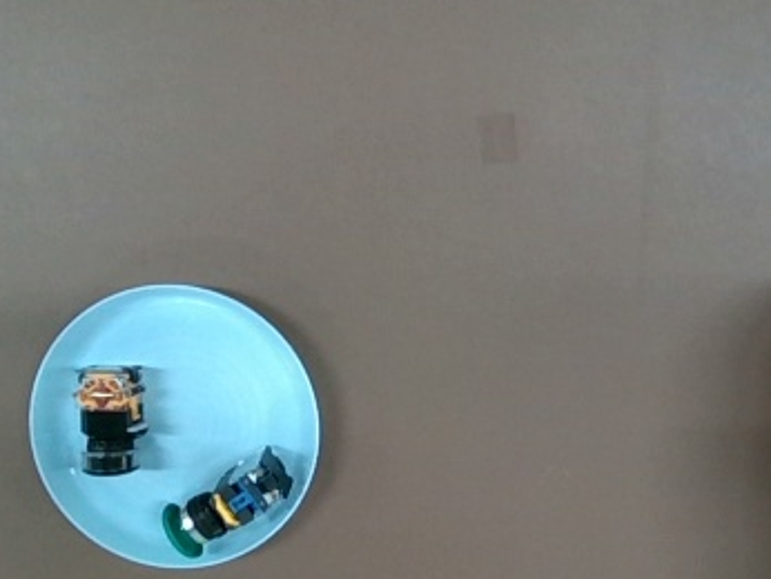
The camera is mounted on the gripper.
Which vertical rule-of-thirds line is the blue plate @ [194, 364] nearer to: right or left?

Left

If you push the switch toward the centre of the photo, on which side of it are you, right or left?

Left

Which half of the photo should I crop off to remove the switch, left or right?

Left

